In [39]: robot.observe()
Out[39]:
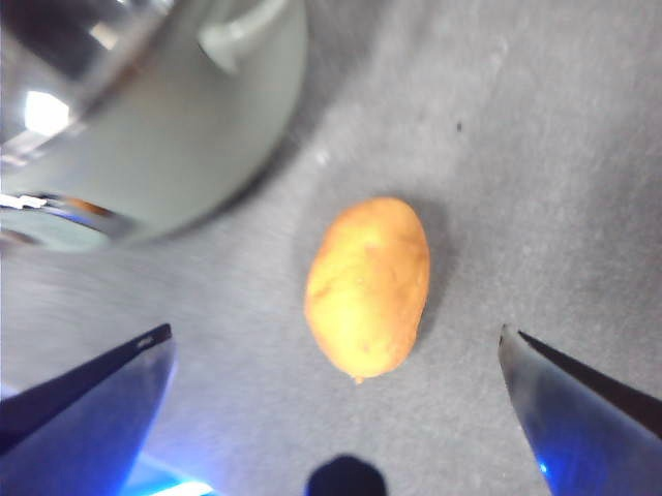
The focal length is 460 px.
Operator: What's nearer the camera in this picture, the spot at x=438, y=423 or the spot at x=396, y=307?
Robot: spot at x=396, y=307
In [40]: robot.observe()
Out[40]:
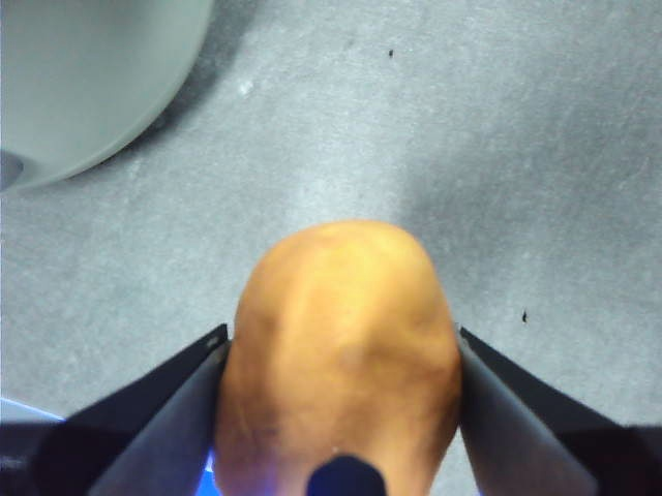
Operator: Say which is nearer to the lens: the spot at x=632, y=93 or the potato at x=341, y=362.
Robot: potato at x=341, y=362
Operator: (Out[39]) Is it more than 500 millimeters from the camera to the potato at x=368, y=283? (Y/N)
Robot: N
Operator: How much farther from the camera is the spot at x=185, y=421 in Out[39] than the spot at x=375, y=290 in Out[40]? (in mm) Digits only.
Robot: 194
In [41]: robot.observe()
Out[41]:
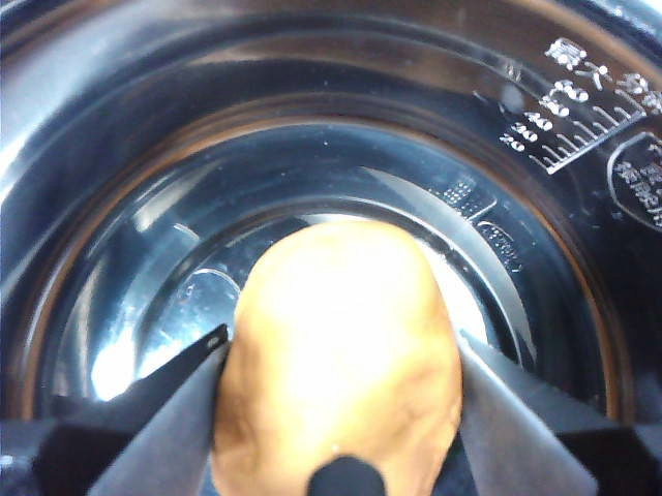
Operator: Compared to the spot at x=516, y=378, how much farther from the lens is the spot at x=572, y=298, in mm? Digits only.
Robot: 46
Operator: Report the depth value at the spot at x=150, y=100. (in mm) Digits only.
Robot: 123
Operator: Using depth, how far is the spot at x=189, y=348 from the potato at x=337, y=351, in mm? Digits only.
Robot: 39
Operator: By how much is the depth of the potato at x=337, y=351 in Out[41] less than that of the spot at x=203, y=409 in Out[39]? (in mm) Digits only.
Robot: 196
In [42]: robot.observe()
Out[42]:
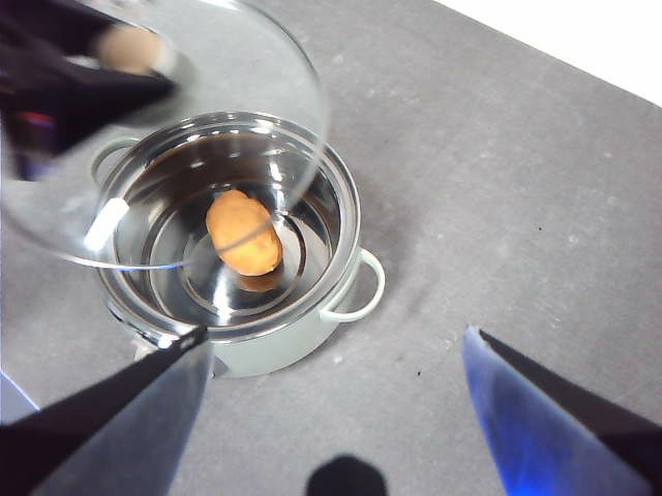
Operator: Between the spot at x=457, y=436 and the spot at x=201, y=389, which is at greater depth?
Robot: spot at x=457, y=436
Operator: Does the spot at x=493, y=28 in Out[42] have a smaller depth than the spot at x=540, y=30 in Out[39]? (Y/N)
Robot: N
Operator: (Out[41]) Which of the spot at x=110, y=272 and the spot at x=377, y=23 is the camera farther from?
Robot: spot at x=110, y=272
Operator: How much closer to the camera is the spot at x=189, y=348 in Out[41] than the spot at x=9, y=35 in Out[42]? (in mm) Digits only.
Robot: 146
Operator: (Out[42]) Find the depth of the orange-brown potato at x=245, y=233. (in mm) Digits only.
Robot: 439
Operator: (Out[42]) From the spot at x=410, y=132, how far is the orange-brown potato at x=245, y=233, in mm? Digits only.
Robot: 303
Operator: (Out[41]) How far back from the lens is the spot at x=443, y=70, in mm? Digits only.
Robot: 117
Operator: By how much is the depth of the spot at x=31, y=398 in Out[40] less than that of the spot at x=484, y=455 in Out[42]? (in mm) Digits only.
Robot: 182
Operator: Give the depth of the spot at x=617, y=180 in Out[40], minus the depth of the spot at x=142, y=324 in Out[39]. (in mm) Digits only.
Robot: -57
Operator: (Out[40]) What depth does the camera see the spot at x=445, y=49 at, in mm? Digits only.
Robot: 269
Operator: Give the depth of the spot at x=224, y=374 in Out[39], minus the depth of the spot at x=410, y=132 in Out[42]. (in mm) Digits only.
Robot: -342
